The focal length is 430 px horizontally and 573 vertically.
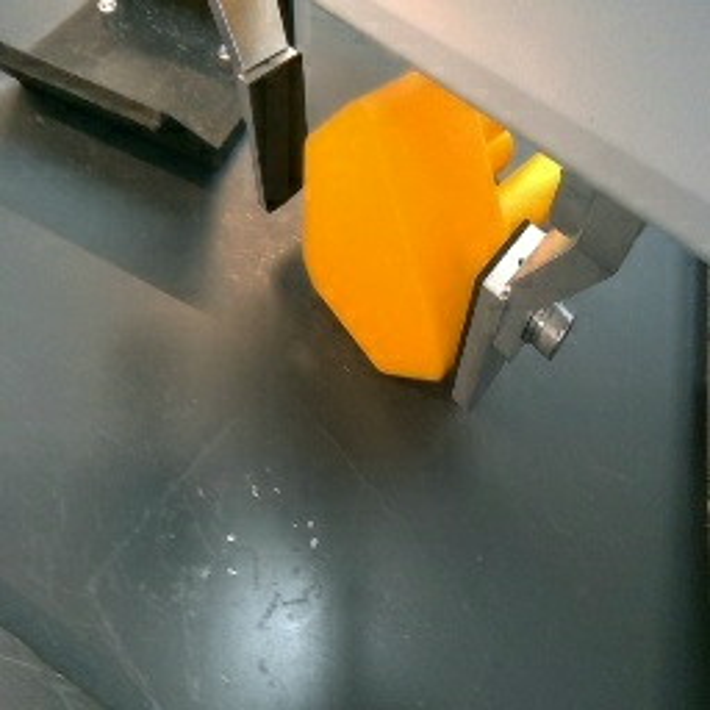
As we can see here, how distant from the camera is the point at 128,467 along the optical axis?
5.48 inches

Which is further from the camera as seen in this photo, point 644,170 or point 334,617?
point 334,617

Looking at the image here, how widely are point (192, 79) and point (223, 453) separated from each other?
0.15 m

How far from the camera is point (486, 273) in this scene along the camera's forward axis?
0.11 m

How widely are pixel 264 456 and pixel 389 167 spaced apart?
7.8cm

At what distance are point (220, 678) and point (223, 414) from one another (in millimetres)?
60

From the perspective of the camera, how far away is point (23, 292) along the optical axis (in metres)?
0.17

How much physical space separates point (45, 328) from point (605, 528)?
202 millimetres

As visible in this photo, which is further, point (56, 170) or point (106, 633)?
point (56, 170)

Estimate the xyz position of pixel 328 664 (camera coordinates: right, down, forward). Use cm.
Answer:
(-0.5, 6.4, 11.8)

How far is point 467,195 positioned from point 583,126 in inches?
2.36

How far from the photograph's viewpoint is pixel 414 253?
0.12 metres

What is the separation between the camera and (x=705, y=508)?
0.446 ft

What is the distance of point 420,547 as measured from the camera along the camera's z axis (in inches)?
5.20

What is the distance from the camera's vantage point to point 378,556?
0.13m

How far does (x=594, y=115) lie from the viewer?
62 mm

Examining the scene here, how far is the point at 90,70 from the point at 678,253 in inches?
11.18

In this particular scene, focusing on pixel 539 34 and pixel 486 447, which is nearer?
pixel 539 34

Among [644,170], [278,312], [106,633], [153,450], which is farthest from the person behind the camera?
[278,312]

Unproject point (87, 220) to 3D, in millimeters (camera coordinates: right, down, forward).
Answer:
(-111, -43, 183)

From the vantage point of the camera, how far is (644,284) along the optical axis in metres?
0.18

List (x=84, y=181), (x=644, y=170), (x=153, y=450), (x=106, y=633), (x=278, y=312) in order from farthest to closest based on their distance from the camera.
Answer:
(x=84, y=181), (x=278, y=312), (x=153, y=450), (x=106, y=633), (x=644, y=170)

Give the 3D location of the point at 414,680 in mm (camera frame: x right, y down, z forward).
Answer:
(19, 67, 117)
